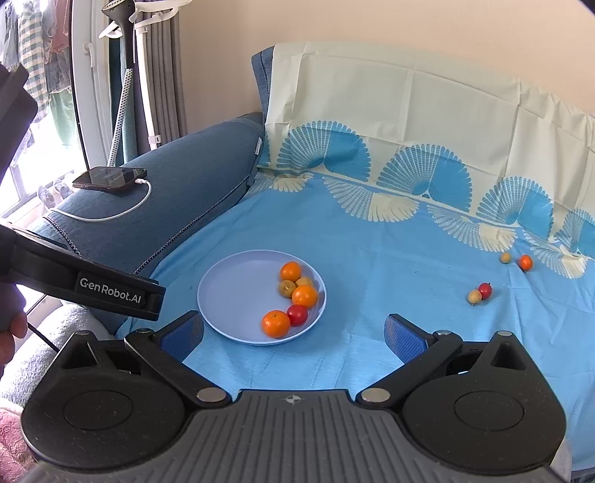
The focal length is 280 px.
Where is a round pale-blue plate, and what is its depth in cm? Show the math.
Pixel: (238, 291)
Opposite edges: (197, 291), (325, 303)
Apparent size = sqrt((325 - 197)^2 + (303 - 291)^2) = 129 px
Physical size ≈ 19.1 cm
Depth = focal length * physical size / apparent size = 280 * 19.1 / 129 = 41.5 cm
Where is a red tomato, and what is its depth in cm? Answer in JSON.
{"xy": [296, 312], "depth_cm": 37.9}
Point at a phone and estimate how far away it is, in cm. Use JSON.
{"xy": [100, 178], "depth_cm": 39.5}
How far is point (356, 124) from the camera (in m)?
0.660
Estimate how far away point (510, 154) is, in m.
0.547
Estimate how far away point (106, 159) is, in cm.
95.3
